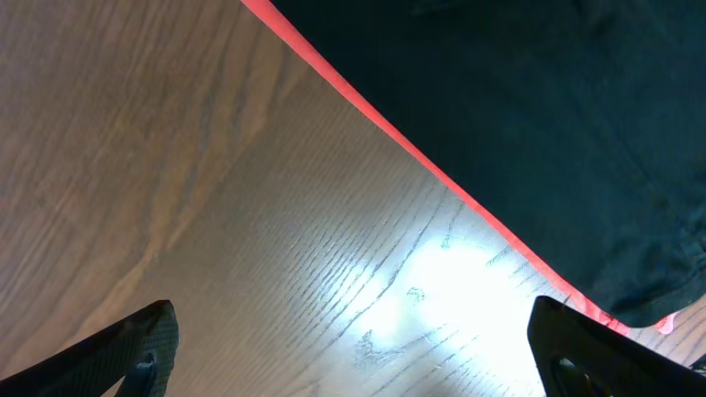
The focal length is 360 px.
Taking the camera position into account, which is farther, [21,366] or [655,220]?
[21,366]

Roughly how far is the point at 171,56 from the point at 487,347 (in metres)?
0.357

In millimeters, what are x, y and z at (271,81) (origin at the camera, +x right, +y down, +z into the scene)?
(-57, -85, 261)

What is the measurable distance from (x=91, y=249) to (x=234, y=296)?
4.87 inches

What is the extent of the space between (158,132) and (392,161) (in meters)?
0.180

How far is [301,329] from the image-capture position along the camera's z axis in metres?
0.319

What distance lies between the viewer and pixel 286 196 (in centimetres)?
28.6

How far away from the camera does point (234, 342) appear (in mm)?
322

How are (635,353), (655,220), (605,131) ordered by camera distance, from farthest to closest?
(655,220), (605,131), (635,353)

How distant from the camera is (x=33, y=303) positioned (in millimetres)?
308

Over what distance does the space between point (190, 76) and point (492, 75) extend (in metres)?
0.219

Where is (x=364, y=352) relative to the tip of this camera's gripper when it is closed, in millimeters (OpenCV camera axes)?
(14, 107, 232)

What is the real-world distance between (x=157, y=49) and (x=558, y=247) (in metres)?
0.348

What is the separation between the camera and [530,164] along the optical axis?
0.906 ft

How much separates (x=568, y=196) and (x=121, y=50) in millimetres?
355

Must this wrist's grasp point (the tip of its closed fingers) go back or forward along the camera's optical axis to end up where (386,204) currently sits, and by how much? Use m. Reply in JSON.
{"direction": "forward", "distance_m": 0.194}

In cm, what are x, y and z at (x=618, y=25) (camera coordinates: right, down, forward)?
(19.0, -12.1, 25.0)

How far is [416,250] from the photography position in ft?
0.986

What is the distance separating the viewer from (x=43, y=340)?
12.52 inches

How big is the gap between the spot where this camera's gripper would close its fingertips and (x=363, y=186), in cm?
19.5

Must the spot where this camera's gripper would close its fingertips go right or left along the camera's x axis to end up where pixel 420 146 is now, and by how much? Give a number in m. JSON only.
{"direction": "right", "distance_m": 0.054}

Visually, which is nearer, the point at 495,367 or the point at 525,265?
the point at 525,265

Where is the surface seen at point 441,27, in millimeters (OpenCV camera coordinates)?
(64, -119, 249)

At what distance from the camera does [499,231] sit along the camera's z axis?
0.297m

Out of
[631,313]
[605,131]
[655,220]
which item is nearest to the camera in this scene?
[605,131]

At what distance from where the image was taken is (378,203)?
28.9 centimetres

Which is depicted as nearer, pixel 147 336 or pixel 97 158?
pixel 147 336
